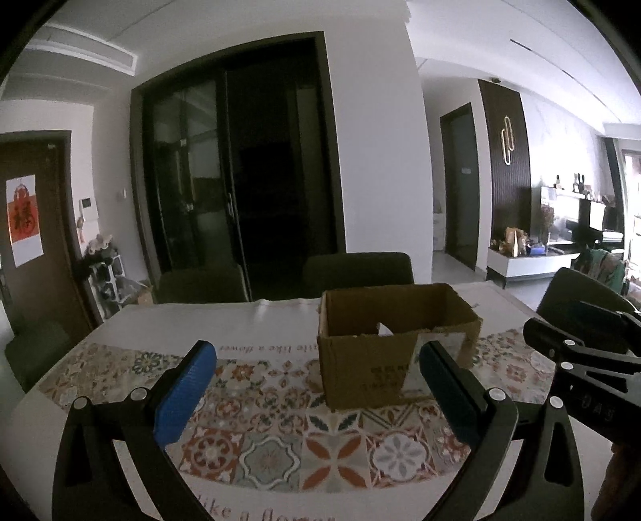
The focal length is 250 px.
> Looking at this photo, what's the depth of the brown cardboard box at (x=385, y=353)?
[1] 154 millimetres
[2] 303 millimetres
[2] 303 millimetres
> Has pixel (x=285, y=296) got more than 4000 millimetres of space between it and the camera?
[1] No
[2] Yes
[1] No
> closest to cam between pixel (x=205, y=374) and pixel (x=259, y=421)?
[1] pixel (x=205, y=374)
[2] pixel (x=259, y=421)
[1] pixel (x=205, y=374)
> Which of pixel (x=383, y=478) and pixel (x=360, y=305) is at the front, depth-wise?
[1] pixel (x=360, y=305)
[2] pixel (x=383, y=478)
[2] pixel (x=383, y=478)
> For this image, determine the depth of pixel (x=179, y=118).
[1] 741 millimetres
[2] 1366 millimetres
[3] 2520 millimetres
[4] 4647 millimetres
[2] 1366 millimetres
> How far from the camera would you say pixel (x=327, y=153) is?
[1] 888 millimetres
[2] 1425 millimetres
[2] 1425 millimetres
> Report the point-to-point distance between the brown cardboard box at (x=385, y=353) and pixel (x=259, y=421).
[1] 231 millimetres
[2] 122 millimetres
[1] 231 millimetres
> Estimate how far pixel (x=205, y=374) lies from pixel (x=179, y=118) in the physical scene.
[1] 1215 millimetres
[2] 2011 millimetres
[2] 2011 millimetres
